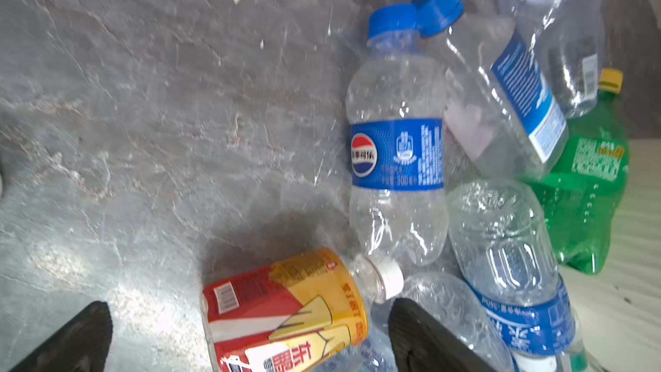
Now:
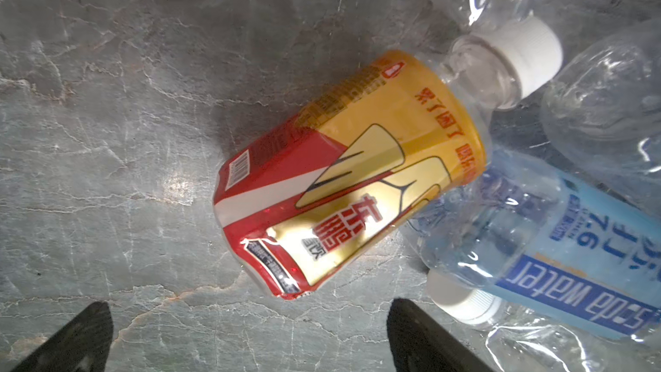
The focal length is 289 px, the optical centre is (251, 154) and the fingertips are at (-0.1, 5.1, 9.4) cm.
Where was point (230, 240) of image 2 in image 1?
[217, 354]
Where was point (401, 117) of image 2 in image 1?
[333, 296]
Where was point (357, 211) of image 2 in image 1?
[300, 350]
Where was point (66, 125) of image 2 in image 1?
[89, 216]
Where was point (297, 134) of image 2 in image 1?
[274, 287]
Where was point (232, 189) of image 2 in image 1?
[225, 314]
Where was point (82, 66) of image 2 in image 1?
[129, 181]
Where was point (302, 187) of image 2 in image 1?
[274, 326]
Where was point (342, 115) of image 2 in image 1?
[302, 284]
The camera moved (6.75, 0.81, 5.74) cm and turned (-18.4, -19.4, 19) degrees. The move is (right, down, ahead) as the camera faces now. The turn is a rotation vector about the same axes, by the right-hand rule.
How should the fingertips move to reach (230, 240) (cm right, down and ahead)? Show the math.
In image 1: (217, 354)
Lens distortion: small
With the camera's turn undone = (217, 354) rotated by (18.4, 19.4, -19) degrees = (360, 230)
Parallax in x = 360 − 230 = 130 px
Pixels from centre = 360 − 251 = 109 px
Depth = (focal length × move right − pixels from centre × move ahead) ÷ parallax = (289 × 6.75 − 109 × 5.74) ÷ 130 = (1950.75 − 625.66) ÷ 130 = 1325.09 ÷ 130 = 10.2 cm
Right of the camera = (x − centre x) × depth ÷ focal length = (230 − 251) × 10.2 ÷ 289 = -0.7 cm
Down from the camera = (y − centre y) × depth ÷ focal length = (240 − 154) × 10.2 ÷ 289 = 3.0 cm
From the fingertips = (right, down, depth) − fingertips = (-0.7, 3.0, 10.2) − (-0.1, 5.1, 9.4) = (-0.6, -2.1, 0.8) cm
Would closing now pinch that exact spot? no
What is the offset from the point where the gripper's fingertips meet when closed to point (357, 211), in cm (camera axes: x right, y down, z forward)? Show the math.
In image 1: (300, 350)
Lens distortion: small
With the camera's turn undone = (300, 350) rotated by (18.4, 19.4, -19) degrees = (444, 213)
Parallax in x = 444 − 357 = 87 px
Pixels from centre = 444 − 251 = 193 px
Depth = (focal length × move right − pixels from centre × move ahead) ÷ parallax = (289 × 6.75 − 193 × 5.74) ÷ 87 = (1950.75 − 1107.82) ÷ 87 = 842.93 ÷ 87 = 9.7 cm
Right of the camera = (x − centre x) × depth ÷ focal length = (357 − 251) × 9.7 ÷ 289 = 3.6 cm
Down from the camera = (y − centre y) × depth ÷ focal length = (211 − 154) × 9.7 ÷ 289 = 1.9 cm
From the fingertips = (right, down, depth) − fingertips = (3.6, 1.9, 9.7) − (-0.1, 5.1, 9.4) = (3.7, -3.2, 0.3) cm
Would closing now pinch that exact spot? no
